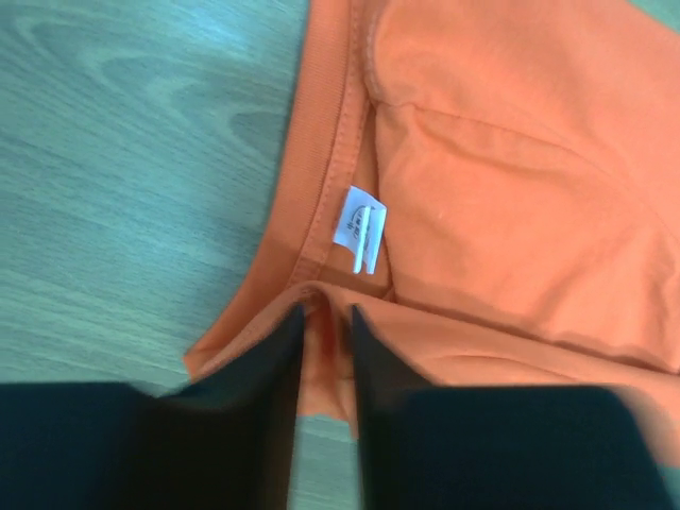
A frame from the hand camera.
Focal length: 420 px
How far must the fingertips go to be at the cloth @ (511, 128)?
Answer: Looks like 10.4 centimetres.
